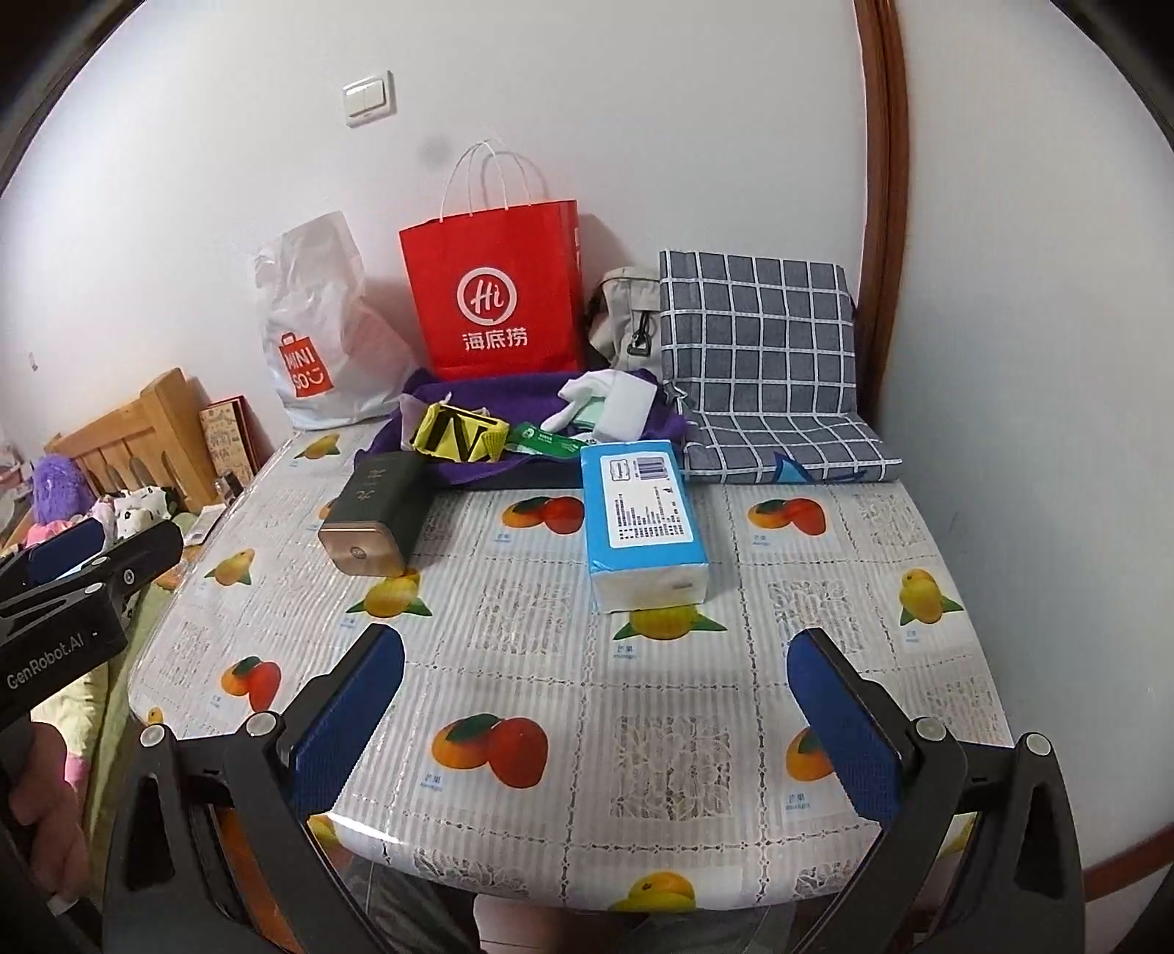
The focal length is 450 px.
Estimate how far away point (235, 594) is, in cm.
38.1
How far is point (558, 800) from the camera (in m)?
0.245
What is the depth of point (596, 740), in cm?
27.9
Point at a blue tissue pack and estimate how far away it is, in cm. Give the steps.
Location: (646, 551)
Endpoints: (585, 530), (695, 520)
Apparent span = √((695 - 585)² + (530 - 520)²) = 110 px
True span ≈ 8.7 cm
Distance from the camera = focal length · true span / apparent span = 450 · 8.7 / 110 = 35.6 cm
